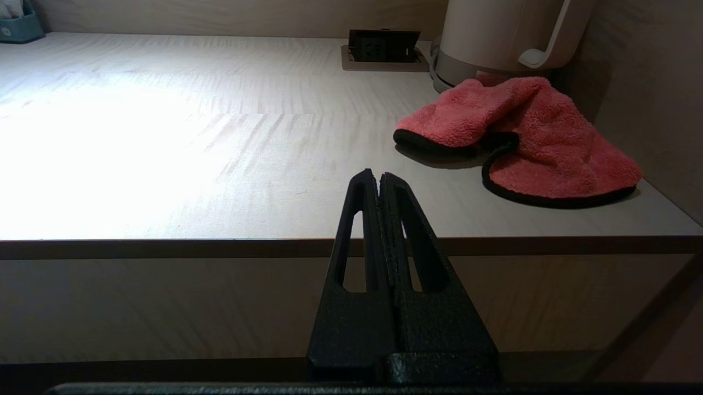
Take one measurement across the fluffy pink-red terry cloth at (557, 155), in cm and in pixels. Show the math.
Physical size ≈ 19.3 cm
Endpoints: (441, 95), (630, 193)
Size in the image = √((630 − 441)² + (193 − 95)²) = 213 px
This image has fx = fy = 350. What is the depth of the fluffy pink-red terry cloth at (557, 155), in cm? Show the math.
Distance from the camera = focal length × physical size / size in the image = 350 × 19.3 / 213 = 31.7 cm
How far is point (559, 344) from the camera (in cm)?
36.1
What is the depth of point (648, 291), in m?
0.312
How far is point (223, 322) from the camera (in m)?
0.307
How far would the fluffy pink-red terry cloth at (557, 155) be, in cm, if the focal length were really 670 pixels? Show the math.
Distance from the camera = focal length × physical size / size in the image = 670 × 19.3 / 213 = 60.7 cm
